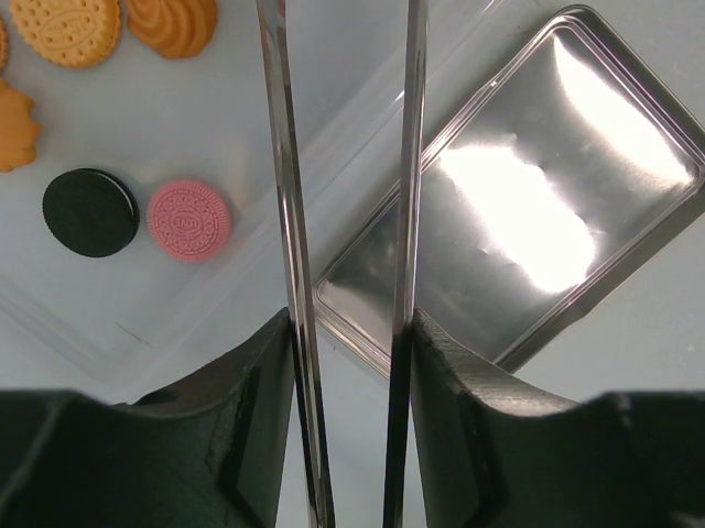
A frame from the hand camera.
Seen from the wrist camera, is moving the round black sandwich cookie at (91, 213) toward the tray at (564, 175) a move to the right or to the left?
right
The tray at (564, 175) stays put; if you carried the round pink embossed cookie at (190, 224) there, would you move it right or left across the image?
right
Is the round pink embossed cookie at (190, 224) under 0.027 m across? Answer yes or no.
no
